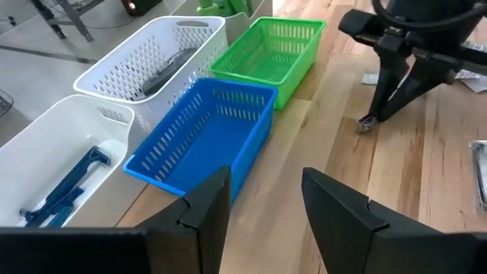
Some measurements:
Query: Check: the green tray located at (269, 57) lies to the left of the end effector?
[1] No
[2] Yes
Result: 1
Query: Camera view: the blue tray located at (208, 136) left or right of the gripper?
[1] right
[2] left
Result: 2
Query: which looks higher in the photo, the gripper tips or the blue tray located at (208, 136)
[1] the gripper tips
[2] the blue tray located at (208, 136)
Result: 2
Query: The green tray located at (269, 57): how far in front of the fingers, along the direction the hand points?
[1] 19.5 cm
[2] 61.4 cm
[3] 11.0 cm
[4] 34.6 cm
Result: 4
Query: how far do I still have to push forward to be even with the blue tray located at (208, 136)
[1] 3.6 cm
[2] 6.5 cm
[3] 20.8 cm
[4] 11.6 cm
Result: 3
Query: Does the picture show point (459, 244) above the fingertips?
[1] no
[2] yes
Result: 1
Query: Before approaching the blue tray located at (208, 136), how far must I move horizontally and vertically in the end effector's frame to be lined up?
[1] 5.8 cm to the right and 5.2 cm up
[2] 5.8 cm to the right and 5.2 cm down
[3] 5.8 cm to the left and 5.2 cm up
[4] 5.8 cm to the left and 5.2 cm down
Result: 4
